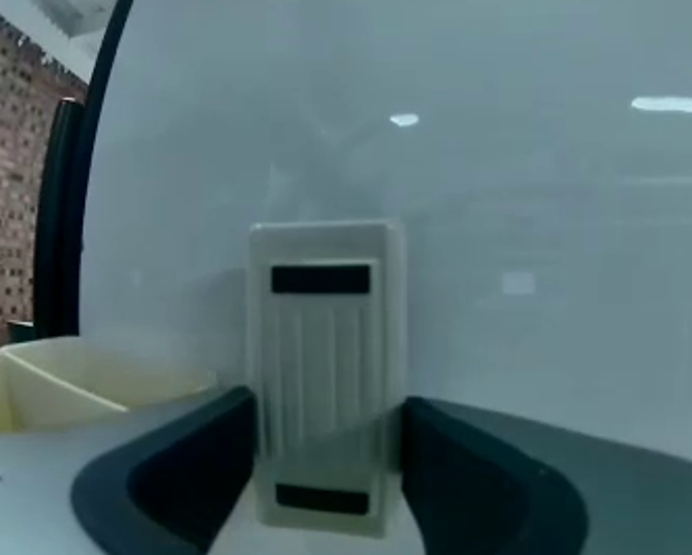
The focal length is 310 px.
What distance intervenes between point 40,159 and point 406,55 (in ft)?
8.646

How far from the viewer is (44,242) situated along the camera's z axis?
0.490 ft

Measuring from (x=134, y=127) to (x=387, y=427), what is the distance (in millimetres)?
201

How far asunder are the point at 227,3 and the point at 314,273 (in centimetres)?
18.3

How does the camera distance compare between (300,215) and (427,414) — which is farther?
(300,215)

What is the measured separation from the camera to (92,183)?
154 millimetres

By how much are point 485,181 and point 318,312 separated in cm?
8.9

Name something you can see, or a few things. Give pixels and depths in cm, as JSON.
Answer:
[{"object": "cream eraser", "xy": [325, 373], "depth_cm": 9.5}]

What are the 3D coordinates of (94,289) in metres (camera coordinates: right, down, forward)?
(-0.147, 0.012, 0.154)

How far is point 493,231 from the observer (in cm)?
12.3

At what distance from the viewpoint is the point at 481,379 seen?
4.98 inches

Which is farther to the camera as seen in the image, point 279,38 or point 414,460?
point 279,38

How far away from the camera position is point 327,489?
0.097 m

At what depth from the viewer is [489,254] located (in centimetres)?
12.3

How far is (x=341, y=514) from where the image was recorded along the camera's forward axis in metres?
0.097

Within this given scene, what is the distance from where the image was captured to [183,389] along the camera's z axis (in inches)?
5.55

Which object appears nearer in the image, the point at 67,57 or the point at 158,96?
the point at 158,96

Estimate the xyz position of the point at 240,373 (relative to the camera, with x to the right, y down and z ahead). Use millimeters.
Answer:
(-50, 47, 146)
